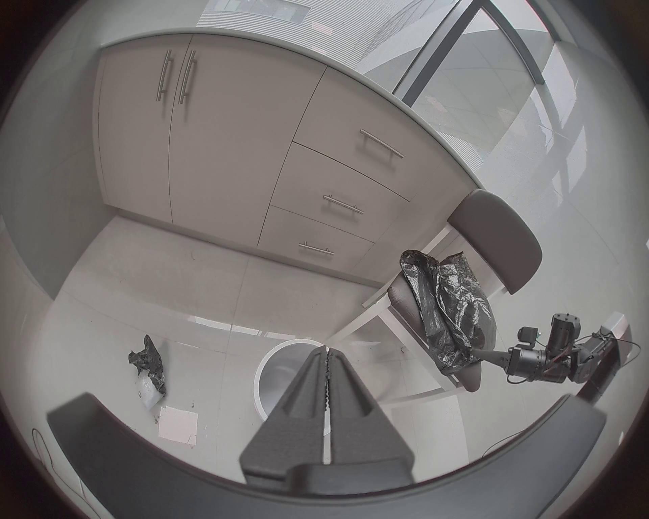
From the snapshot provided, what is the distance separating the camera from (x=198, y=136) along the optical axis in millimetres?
366

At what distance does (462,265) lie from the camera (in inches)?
22.36

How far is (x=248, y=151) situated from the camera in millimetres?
426

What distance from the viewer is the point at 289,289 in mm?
787

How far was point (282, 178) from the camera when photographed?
0.501 metres

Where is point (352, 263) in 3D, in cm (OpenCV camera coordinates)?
(13.0, 1.4, 81.6)

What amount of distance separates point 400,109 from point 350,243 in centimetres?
50.9

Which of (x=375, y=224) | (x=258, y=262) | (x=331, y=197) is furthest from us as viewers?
(x=258, y=262)

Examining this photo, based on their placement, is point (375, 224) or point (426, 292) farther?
point (375, 224)

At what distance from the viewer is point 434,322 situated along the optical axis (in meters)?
0.343

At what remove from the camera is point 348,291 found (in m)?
0.948

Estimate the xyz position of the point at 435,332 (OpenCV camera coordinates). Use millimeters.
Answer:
(240, 157, 324)

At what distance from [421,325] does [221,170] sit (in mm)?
684

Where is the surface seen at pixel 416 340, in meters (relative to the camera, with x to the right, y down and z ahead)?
(0.232, 0.201, 0.385)

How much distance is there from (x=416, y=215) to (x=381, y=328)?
60.3 cm

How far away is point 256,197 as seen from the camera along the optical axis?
1.770 ft

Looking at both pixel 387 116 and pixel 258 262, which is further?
pixel 258 262

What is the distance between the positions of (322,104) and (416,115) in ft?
0.841

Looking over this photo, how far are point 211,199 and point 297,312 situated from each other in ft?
1.820

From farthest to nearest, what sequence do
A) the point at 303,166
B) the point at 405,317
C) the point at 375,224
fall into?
the point at 375,224, the point at 303,166, the point at 405,317

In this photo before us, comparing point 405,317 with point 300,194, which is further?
point 300,194

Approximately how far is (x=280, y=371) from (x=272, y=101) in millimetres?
815

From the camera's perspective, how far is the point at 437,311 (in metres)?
0.388
